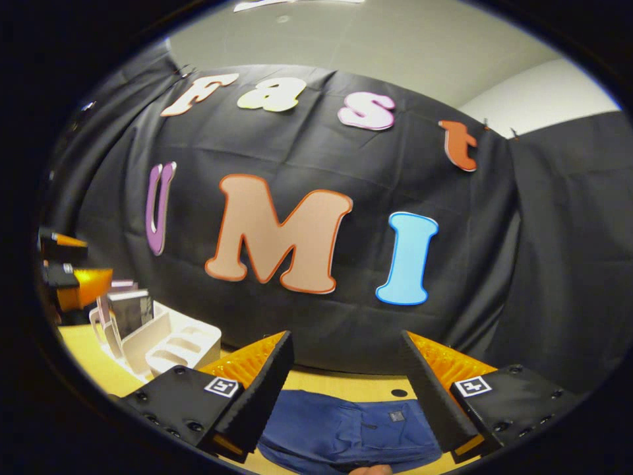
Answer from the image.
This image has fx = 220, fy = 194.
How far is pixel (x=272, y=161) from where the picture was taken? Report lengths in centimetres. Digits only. 60
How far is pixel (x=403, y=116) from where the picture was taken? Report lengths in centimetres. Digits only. 65
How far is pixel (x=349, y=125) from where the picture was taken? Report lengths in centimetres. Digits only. 63
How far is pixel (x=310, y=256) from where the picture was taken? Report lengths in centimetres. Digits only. 57
